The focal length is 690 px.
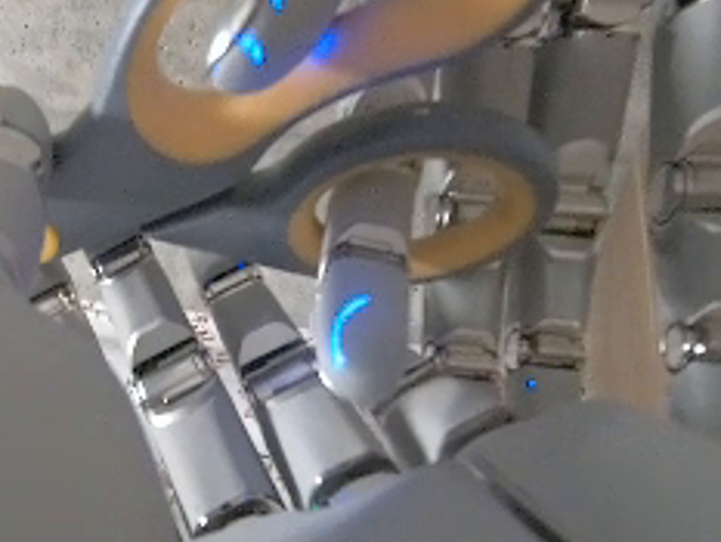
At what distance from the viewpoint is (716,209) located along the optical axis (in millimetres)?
172

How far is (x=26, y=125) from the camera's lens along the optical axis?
0.11 meters

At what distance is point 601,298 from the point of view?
0.86 metres

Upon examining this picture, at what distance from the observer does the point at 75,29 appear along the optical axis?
0.86 meters

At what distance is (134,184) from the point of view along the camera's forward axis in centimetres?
13.2

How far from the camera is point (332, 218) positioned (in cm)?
15.1

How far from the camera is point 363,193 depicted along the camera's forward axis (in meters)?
0.15
